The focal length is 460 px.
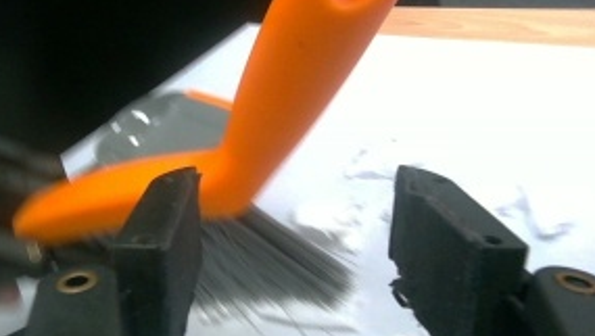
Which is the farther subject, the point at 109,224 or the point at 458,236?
the point at 109,224

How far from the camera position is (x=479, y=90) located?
1.213 ft

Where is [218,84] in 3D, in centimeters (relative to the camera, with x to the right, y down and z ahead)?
(-9.4, -9.9, 53.3)

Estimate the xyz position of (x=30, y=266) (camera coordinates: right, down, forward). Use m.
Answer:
(-0.109, 0.040, 0.174)

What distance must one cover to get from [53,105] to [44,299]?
94.9 cm

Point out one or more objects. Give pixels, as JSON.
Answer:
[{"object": "bristles", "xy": [274, 261]}]

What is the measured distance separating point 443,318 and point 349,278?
0.187 metres

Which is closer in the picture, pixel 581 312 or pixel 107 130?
pixel 581 312

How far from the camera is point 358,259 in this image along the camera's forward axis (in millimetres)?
281

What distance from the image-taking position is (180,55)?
1031mm

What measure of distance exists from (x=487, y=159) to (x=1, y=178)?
0.284m

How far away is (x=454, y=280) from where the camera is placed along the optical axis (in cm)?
8.0

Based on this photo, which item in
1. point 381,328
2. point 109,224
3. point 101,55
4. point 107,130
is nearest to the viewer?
point 109,224

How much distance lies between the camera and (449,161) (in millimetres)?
320

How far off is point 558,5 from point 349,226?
165.8 centimetres

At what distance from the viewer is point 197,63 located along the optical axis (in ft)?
1.978

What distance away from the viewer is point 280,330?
25.9 centimetres

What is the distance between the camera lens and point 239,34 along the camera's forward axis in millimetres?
632
